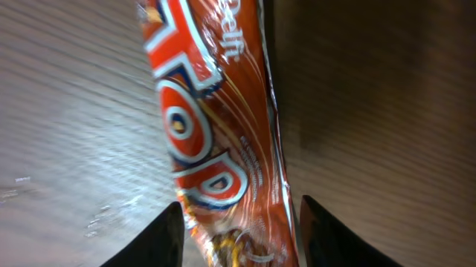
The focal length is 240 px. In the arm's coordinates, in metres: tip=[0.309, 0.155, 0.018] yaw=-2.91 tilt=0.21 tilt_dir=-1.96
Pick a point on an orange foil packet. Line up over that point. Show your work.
Orange foil packet: at (205, 47)
Going straight down, the gripper lands at: (233, 212)
Offset right in the picture ≈ -0.009 m
Offset up in the picture ≈ 0.065 m
Picture right, in the arm's axes = (cos(yaw), sin(yaw)) = (cos(-2.91), sin(-2.91)) = (-0.973, -0.230)
Picture up, in the arm's axes = (-sin(yaw), cos(yaw)) = (0.230, -0.973)
Move = offset right × picture right + offset up × picture up = -0.009 × (-0.973, -0.230) + 0.065 × (0.230, -0.973) = (0.024, -0.061) m
Target = tip + move = (0.309, 0.155) + (0.024, -0.061) = (0.333, 0.094) m
Length of the move = √(0.024² + (-0.061)²) = 0.066 m
Lined up before the move (within 0.02 m)? 0.066 ≥ 0.02, so no
